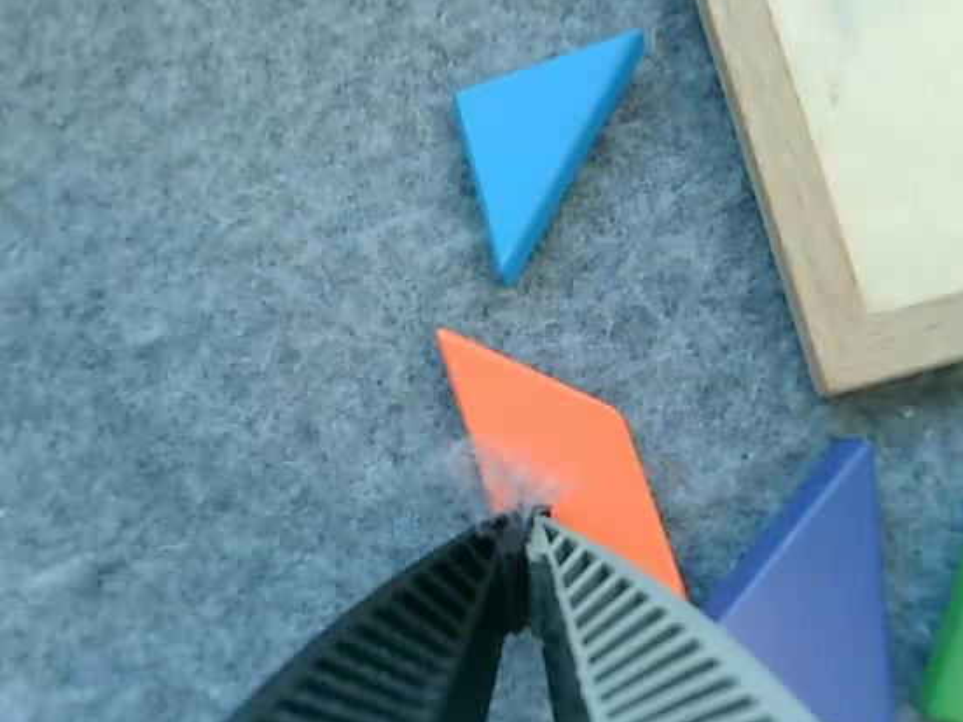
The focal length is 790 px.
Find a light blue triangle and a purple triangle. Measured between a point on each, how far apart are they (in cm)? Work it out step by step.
Light blue triangle: pixel (530, 124), depth ≈ 13.4 cm
Purple triangle: pixel (801, 602), depth ≈ 11.6 cm
Gap in the image plane ≈ 8.6 cm
Depth gap = 13.4 - 11.6 = 1.8 cm
Distance = sqrt(gap in the image plane^2 + depth gap^2) = sqrt(8.6^2 + 1.8^2) = 8.8 cm
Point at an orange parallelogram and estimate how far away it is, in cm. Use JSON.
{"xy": [542, 436], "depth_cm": 12.8}
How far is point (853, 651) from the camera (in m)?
0.12
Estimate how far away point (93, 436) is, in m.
0.15
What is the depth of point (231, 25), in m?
0.15
